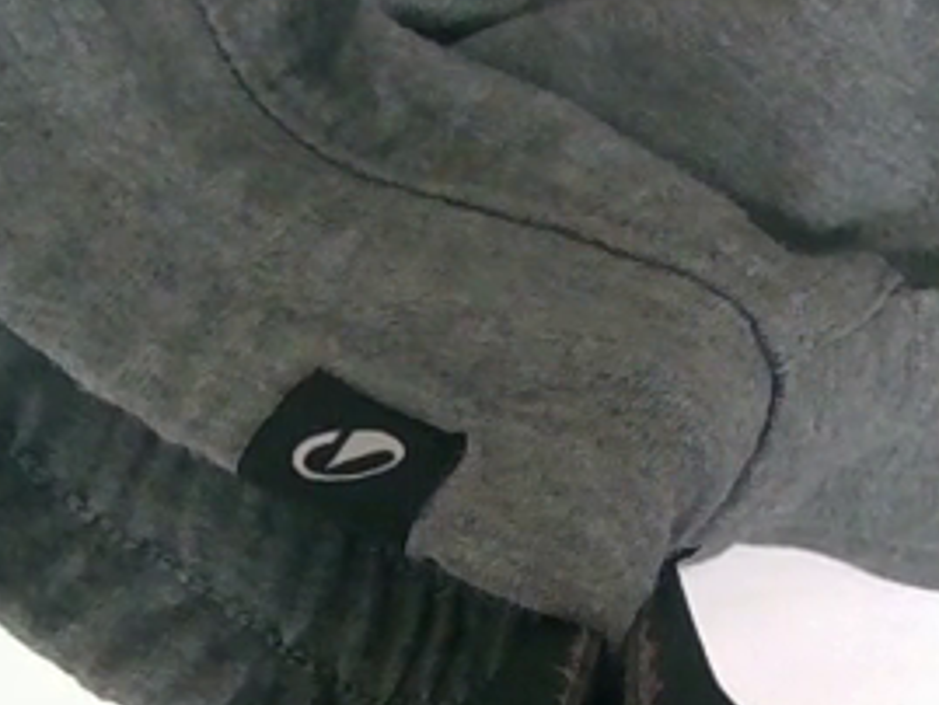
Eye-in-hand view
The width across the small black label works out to 1.3 cm.
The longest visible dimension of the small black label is 1.9 cm.
